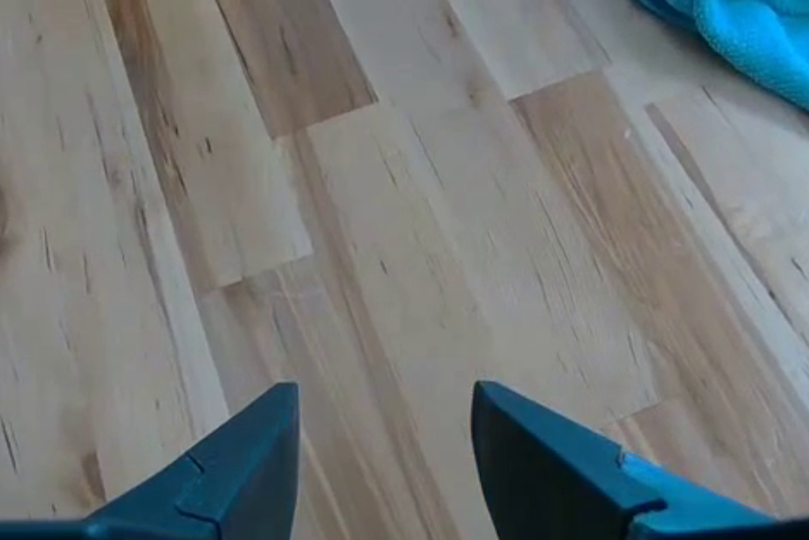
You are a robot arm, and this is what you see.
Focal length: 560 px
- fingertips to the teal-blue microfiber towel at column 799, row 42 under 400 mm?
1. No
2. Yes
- 2
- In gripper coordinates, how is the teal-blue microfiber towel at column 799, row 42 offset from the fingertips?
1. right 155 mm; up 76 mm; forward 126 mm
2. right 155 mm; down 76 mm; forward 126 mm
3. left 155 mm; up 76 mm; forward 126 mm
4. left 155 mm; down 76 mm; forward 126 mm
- 1
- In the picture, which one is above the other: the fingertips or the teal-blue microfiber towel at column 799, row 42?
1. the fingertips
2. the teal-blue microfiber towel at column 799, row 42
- 2
